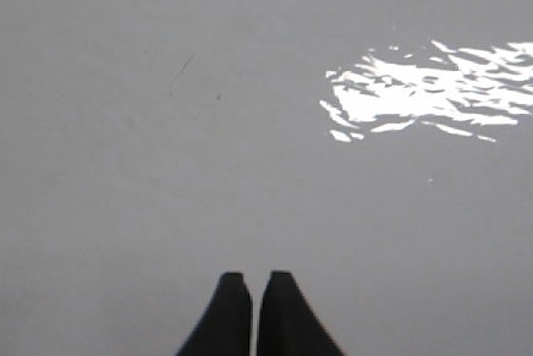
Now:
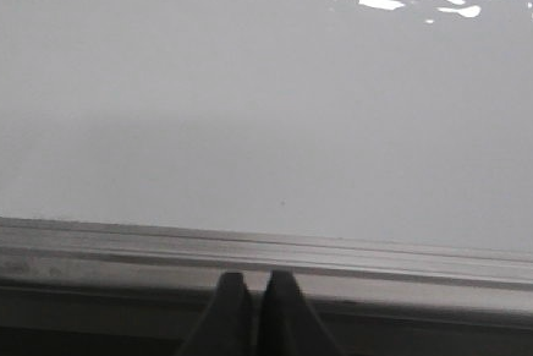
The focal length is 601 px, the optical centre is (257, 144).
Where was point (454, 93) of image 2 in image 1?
[425, 255]
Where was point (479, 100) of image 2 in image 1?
[449, 261]
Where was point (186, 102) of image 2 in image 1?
[185, 279]
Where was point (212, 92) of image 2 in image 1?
[208, 268]
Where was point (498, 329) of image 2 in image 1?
out of view
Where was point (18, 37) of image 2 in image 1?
[35, 230]
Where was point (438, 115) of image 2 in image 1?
[414, 277]
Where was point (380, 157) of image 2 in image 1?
[366, 320]
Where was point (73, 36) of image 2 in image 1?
[84, 225]
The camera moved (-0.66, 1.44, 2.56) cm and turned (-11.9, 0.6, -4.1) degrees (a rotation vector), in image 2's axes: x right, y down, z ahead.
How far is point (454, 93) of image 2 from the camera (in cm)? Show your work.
In image 1: (425, 255)
Lens distortion: small
Without the rotation = (425, 255) rotated by (11.9, -0.6, 4.1) degrees = (411, 140)
Disparity in y = 140 - 93 = 47 px
Pixels from centre = 140 - 144 = -4 px
Depth = (focal length * move down - pixels from centre * move ahead) / disparity = (601 * 1.44 - (-4) * 2.56) / 47 = (865.44 - (-10.24)) / 47 = 875.68 / 47 = 18.6 cm
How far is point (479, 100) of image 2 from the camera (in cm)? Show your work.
In image 1: (449, 261)
Lens distortion: small
Without the rotation = (449, 261) rotated by (11.9, -0.6, 4.1) degrees = (434, 147)
Disparity in y = 147 - 100 = 47 px
Pixels from centre = 147 - 144 = 3 px
Depth = (focal length * move down - pixels from centre * move ahead) / disparity = (601 * 1.44 - 3 * 2.56) / 47 = (865.44 - 7.68) / 47 = 857.76 / 47 = 18.3 cm
